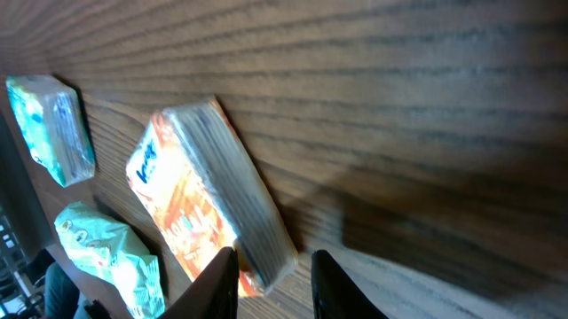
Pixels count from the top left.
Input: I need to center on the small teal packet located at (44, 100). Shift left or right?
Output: The answer is left.
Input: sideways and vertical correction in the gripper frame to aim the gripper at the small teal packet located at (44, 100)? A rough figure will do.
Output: You'd move 6 inches to the left and 1 inch up.
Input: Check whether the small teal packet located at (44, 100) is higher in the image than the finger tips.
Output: Yes.
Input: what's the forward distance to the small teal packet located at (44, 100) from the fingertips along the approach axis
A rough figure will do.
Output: Roughly 4 inches.
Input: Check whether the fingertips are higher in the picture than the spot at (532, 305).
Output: Yes.
